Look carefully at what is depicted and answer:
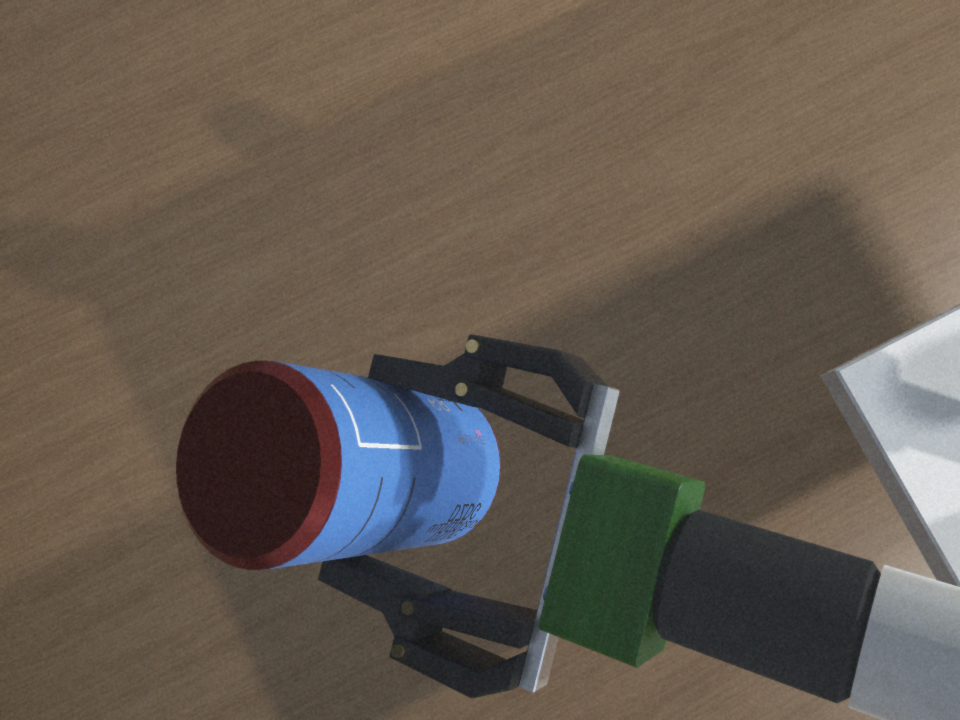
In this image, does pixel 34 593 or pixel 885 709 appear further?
pixel 34 593

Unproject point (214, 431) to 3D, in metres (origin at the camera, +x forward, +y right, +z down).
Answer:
(0.288, -0.085, 0.023)

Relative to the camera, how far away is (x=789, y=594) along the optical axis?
0.246 metres

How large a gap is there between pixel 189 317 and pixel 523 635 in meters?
1.191

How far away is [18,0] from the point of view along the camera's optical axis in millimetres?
1454

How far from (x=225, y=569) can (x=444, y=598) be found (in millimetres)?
1092

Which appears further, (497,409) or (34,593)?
(34,593)

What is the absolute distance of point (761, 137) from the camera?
1429 mm

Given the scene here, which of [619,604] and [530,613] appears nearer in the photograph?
[619,604]

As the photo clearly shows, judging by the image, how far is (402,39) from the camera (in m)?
1.450

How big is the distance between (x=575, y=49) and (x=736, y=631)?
1333mm

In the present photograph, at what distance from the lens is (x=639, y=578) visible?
266 mm

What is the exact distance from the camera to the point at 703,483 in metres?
0.291

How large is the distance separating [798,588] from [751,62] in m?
1.366

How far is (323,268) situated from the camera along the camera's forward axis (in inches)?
54.68

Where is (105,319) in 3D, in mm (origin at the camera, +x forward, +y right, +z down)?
(1373, -572, -62)

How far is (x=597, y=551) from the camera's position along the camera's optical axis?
273 millimetres
